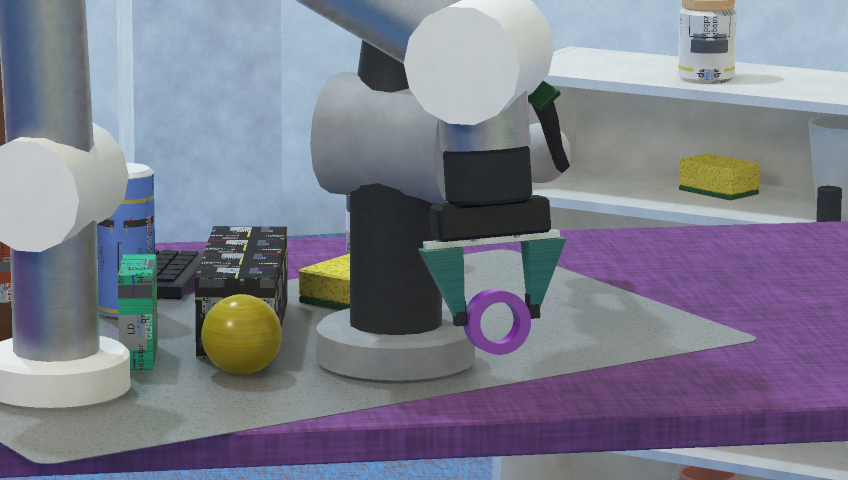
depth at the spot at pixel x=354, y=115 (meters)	2.40
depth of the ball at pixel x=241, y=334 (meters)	2.41
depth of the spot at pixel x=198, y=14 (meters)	4.74
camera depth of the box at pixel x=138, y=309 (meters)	2.44
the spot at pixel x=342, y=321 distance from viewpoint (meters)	2.48
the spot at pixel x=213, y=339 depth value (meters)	2.41
